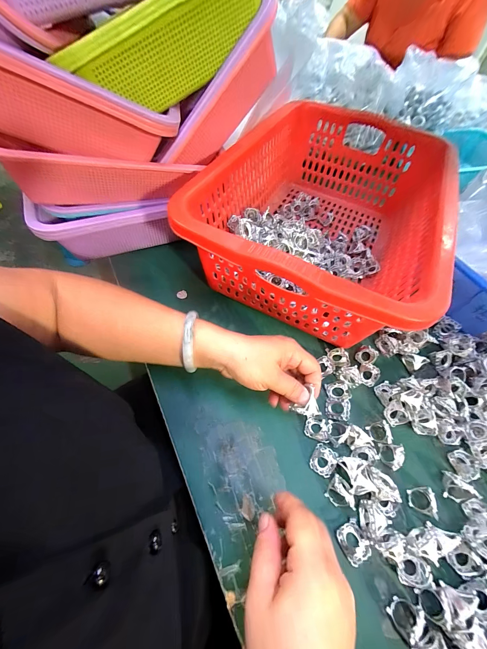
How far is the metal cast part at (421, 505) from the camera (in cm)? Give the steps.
Edge pixels: (425, 486), (425, 515)
Real span ≈ 3.0 cm
Span in the image = 515 − 486 = 29 px
Focal length ≈ 260 px
Depth = focal length × real span / span in the image = 260 × 3.0 / 29 = 26.9 cm
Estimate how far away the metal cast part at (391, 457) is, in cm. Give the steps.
Edge pixels: (392, 443), (392, 471)
Real span ≈ 3.1 cm
Span in the image = 471 − 443 = 28 px
Depth = focal length × real span / span in the image = 260 × 3.1 / 28 = 28.8 cm
